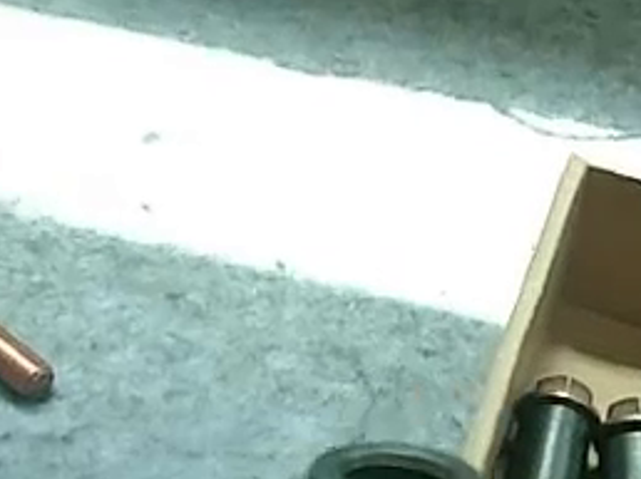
I wonder if the spot at pixel <127, 447> is further away from the camera than the spot at pixel <311, 281>. no
the depth at the spot at pixel <162, 430>? Report lengths in millimetres. Just the number. 275
Estimate how far from the lens the spot at pixel <137, 132> is. Report lengths in millimetres. Just the number. 356
